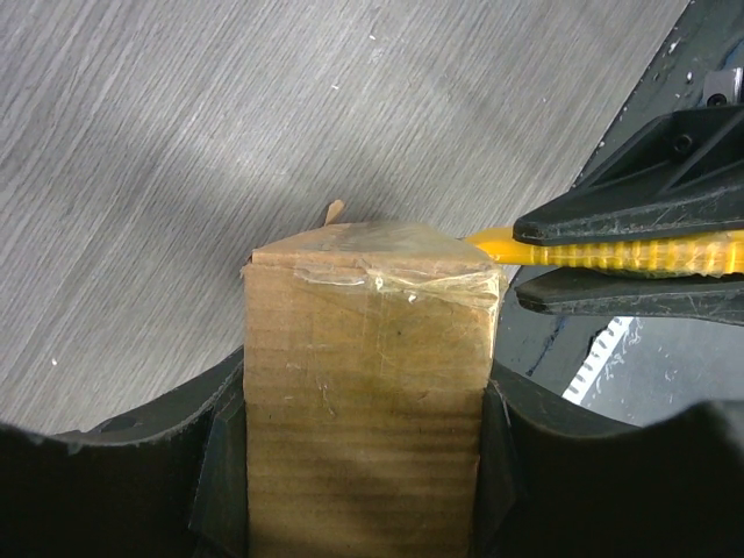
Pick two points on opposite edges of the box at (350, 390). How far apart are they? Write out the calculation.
True size ≈ 4.8 cm
Edge pixels: (245, 390), (483, 390)
Size in the image = 483 - 245 = 238 px
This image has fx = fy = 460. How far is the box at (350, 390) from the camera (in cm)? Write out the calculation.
Depth = focal length · true size / size in the image = 460 · 4.8 / 238 = 9.3 cm
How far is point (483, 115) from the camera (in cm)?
28.5
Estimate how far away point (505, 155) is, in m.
0.298
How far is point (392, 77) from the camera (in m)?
0.259
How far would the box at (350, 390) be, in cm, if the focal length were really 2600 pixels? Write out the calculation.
Depth = focal length · true size / size in the image = 2600 · 4.8 / 238 = 52.4 cm
